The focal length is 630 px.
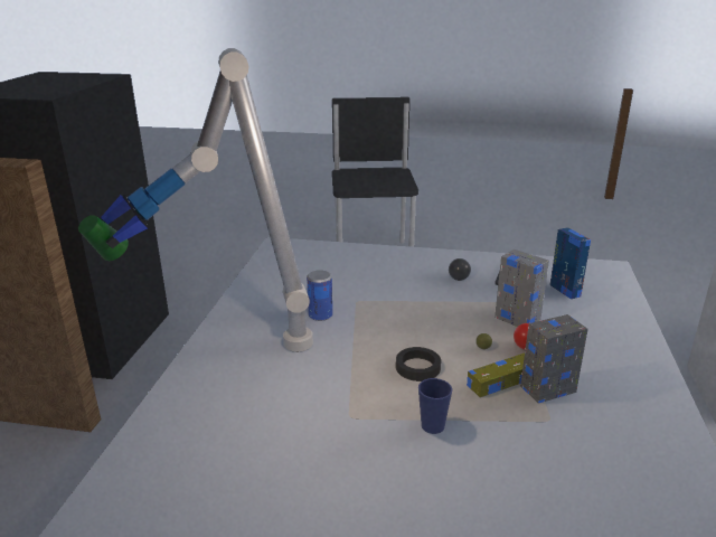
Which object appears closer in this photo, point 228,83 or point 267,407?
point 228,83

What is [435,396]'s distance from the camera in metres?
1.307

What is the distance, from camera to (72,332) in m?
2.124

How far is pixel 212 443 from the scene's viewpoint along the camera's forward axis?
1.265 metres

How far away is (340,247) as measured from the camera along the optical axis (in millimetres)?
2106

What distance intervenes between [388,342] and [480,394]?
292 mm

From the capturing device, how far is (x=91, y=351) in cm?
251.7

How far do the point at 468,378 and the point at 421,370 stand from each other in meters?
0.106

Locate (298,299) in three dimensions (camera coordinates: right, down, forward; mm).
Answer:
(-141, 72, 1493)

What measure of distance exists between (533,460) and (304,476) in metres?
0.438

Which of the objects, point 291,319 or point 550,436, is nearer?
point 550,436

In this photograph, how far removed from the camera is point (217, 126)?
1319 mm

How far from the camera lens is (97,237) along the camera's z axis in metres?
1.311

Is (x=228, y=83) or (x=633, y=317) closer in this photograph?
(x=228, y=83)

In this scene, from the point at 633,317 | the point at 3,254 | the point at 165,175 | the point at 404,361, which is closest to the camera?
the point at 165,175

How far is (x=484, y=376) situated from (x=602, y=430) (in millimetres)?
259

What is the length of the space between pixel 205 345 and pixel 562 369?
85.0 centimetres

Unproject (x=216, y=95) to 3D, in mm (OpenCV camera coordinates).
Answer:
(-286, -349, 1281)

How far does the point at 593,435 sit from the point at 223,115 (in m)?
0.997

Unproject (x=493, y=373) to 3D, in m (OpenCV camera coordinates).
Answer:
(0.301, 0.232, 1.405)

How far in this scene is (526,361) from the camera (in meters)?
1.386

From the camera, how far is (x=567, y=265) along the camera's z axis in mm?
1771

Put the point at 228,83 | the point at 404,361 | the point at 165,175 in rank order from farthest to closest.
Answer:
1. the point at 404,361
2. the point at 165,175
3. the point at 228,83
